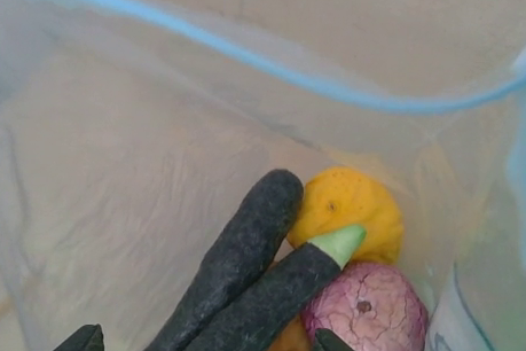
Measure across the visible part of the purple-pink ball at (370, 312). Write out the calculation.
True size: about 5.7 cm
Endpoints: (324, 288), (424, 341)
Size in pixels = sqrt((424 - 324)^2 + (341 - 288)^2) = 113 px
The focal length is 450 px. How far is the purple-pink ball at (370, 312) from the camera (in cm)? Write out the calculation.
Depth = focal length * true size / size in pixels = 450 * 5.7 / 113 = 22.7 cm
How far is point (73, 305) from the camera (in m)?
0.386
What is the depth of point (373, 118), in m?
0.358
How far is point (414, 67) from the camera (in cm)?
36.3
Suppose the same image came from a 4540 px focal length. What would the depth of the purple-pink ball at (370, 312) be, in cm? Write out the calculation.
Depth = focal length * true size / size in pixels = 4540 * 5.7 / 113 = 229.0 cm
